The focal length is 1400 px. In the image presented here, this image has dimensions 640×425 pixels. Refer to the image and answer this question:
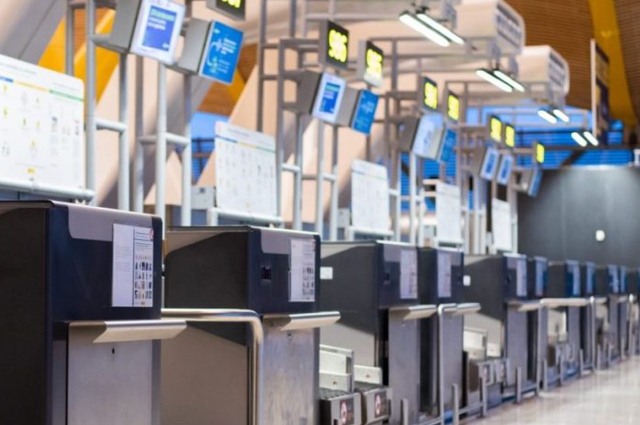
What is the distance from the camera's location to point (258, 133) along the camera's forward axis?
10995 millimetres

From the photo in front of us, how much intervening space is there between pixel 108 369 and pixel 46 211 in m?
0.69

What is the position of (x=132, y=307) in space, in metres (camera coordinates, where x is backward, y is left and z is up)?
(-5.14, 0.69, -0.35)

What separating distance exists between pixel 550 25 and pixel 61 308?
86.2 feet

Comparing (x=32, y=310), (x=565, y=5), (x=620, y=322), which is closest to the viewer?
(x=32, y=310)

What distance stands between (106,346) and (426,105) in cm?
1137

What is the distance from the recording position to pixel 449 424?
417 inches

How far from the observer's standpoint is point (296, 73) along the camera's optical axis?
12.3 meters

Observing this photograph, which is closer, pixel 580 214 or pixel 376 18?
pixel 376 18

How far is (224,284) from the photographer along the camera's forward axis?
6.50m

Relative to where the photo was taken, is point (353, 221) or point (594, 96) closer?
point (353, 221)

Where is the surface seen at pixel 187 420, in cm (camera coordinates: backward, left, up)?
(-660, 63, -98)

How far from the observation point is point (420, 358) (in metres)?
9.79

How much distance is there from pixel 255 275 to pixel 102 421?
1780 mm

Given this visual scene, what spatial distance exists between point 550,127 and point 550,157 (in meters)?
3.94

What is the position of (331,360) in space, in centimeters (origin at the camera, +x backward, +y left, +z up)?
(-822, -6, -87)

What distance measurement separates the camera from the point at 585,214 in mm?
24949

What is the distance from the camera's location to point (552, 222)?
24968 millimetres

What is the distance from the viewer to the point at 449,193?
58.5ft

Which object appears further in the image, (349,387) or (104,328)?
(349,387)

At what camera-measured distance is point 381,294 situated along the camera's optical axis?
8672 millimetres

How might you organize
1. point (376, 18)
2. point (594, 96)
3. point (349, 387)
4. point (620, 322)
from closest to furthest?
point (349, 387) < point (376, 18) < point (620, 322) < point (594, 96)

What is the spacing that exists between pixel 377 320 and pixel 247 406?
2.24 metres
